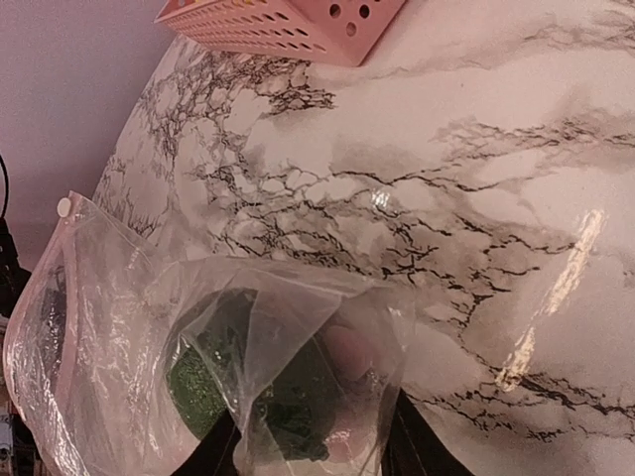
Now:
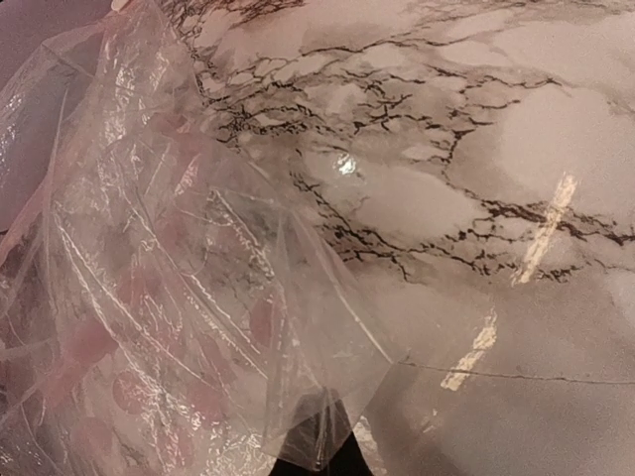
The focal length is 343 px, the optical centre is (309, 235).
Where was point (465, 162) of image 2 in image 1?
[480, 328]
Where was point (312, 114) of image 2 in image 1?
[342, 249]
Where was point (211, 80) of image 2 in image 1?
[243, 178]
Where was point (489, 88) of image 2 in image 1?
[512, 250]
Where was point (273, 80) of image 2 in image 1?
[304, 198]
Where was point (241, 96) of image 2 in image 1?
[274, 208]
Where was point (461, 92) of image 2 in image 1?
[485, 252]
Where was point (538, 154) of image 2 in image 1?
[547, 326]
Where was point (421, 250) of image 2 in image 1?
[433, 402]
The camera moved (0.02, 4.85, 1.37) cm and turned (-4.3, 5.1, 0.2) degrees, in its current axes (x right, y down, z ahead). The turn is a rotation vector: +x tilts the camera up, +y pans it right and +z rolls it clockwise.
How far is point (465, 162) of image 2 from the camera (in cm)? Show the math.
Match in image 1: (480, 328)
Lens distortion: too large to triangulate
Estimated depth ≈ 10.2 cm
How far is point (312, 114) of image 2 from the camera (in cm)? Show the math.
Match in image 1: (342, 249)
Lens distortion: small
Without the rotation = (342, 249) rotated by (4.3, -5.1, -0.2) degrees = (311, 223)
Parallax in y = 223 − 114 = 109 px
Pixels from centre = 223 − 235 = -12 px
Depth = (focal length × move down − pixels from centre × move ahead) / parallax = (343 × 4.85 − (-12) × 1.37) / 109 = (1663.55 − (-16.44)) / 109 = 1679.99 / 109 = 15.4 cm
